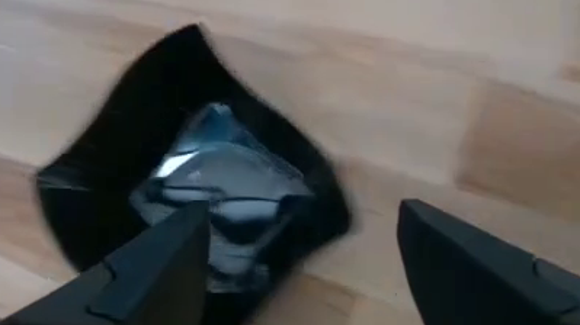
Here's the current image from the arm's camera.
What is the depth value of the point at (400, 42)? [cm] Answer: roughly 16.7 cm
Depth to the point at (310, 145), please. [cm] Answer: roughly 17.1 cm
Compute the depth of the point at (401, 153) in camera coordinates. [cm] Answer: roughly 16.6 cm
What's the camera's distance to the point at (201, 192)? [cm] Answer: roughly 17.7 cm
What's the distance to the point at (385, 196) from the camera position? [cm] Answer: roughly 16.7 cm
